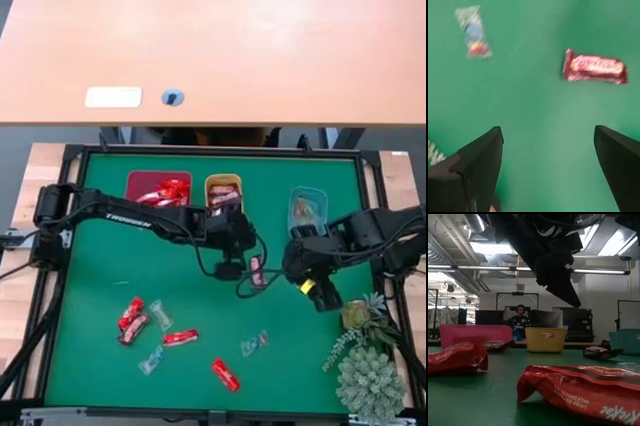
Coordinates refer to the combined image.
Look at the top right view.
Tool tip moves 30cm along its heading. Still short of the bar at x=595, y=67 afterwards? No
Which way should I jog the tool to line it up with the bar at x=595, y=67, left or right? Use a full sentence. From the hand's current position, the bar at x=595, y=67 is to the right.
